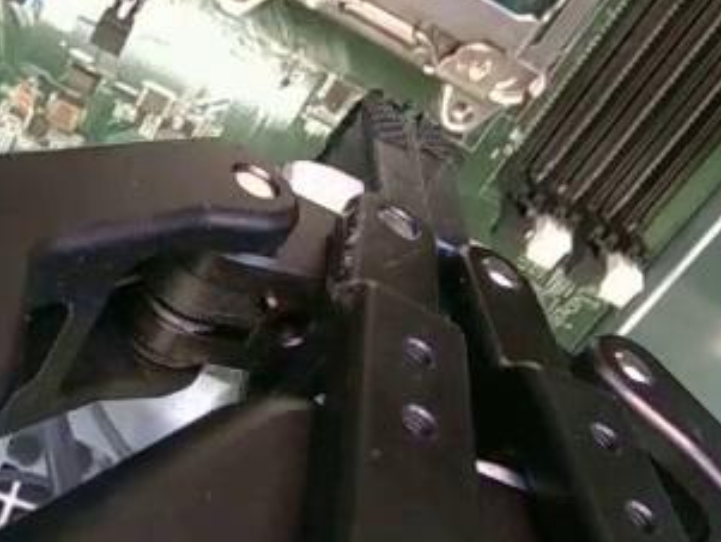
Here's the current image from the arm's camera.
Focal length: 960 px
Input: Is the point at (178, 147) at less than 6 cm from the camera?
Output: No.
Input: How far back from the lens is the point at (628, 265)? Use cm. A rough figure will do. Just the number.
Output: 22
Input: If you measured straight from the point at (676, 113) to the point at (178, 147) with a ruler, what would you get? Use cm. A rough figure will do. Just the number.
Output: 14
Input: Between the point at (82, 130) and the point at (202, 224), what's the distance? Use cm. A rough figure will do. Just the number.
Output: 12
